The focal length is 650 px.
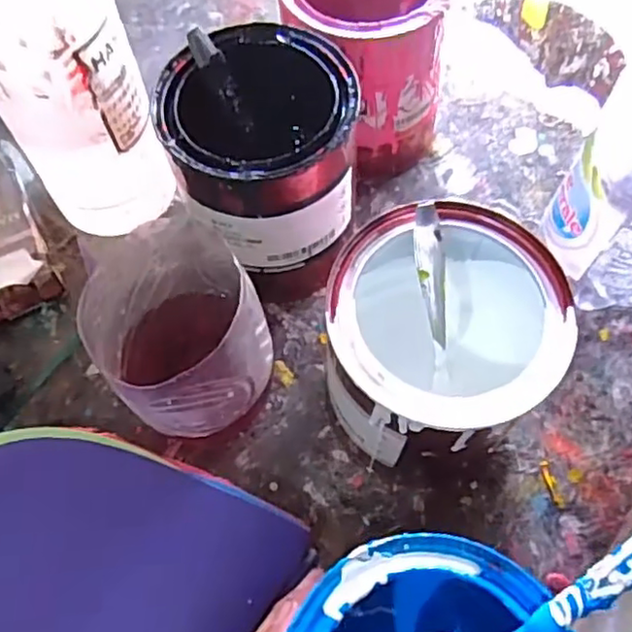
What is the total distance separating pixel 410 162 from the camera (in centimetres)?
48.6

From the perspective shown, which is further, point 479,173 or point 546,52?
point 546,52

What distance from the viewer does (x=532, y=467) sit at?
39.4 centimetres

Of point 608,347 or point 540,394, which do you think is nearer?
point 540,394

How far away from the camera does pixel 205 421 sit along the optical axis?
1.109 feet

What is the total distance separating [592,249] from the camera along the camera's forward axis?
0.37 metres

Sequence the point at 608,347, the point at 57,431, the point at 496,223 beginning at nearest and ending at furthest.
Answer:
the point at 496,223
the point at 57,431
the point at 608,347

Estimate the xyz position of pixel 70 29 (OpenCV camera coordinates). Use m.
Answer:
(-0.118, -0.138, 0.310)

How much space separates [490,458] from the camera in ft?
1.29

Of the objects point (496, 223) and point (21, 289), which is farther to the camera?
point (21, 289)

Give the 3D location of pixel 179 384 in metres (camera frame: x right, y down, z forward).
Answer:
(-0.063, 0.032, 0.304)

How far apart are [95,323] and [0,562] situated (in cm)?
14.4

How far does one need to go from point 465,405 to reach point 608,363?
0.19 metres

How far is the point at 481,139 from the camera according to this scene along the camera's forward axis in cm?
49.7

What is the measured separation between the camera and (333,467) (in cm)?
39.6

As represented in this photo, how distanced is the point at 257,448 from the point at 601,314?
24.2 centimetres

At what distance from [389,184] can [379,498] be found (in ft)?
0.74

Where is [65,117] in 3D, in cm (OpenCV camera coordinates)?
(-13.4, -10.6, 34.8)

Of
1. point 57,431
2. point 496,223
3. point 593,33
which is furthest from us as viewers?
point 593,33

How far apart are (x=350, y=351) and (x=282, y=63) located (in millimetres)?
206

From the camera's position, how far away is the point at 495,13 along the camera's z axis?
3.398 ft

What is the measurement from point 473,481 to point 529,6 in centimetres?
90.2

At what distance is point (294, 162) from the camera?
0.33 metres
